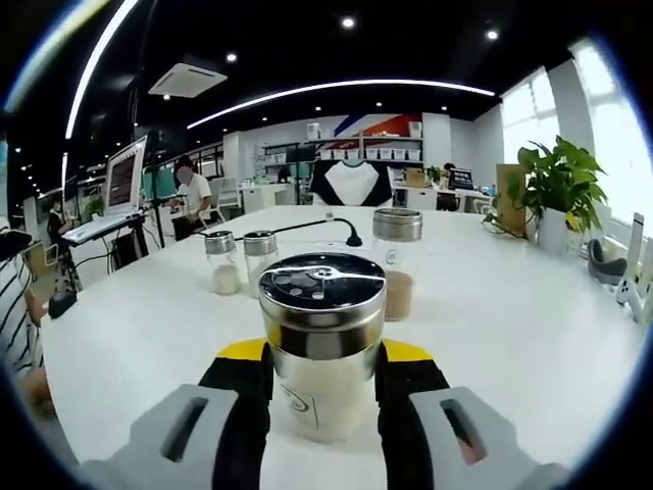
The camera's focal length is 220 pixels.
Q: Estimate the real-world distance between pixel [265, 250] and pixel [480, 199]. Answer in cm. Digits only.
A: 305
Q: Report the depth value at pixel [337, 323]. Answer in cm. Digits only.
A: 7
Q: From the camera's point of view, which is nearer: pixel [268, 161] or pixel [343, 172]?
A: pixel [343, 172]
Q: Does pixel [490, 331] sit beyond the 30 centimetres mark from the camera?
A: No
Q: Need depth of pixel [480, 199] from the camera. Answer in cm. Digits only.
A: 231
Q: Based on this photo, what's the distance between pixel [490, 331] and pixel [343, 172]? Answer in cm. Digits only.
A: 119
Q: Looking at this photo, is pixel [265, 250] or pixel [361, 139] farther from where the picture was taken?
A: pixel [361, 139]
